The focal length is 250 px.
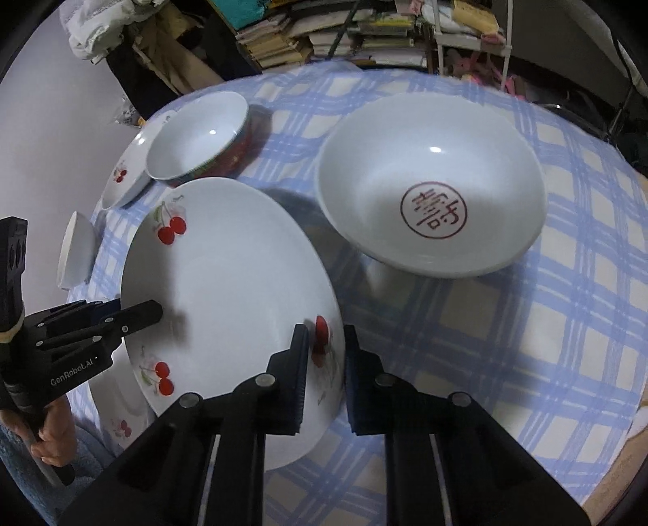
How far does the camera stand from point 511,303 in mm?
107

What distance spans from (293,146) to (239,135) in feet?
0.15

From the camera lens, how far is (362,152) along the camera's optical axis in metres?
0.14

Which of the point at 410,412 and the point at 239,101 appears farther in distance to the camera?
the point at 239,101

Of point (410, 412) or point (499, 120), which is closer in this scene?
point (410, 412)

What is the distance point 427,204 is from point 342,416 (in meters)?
0.14

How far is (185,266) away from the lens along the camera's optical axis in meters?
0.17

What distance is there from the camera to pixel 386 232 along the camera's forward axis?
145mm

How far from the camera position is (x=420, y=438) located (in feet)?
0.17

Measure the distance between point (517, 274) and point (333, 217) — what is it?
107mm

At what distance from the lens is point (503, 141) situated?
0.312ft

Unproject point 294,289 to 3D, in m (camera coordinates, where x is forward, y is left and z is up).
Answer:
(0.129, 0.015, -0.011)

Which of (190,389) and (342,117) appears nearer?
(190,389)

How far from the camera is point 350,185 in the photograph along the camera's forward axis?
13.9cm

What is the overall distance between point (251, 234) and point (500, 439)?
0.15m

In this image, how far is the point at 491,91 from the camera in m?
0.15

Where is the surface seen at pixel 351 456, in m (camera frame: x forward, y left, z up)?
(0.118, -0.017, -0.113)

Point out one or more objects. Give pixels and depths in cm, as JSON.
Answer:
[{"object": "large white cherry plate", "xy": [227, 291], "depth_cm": 15.5}, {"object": "red-sided bowl", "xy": [199, 138], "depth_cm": 21.9}]
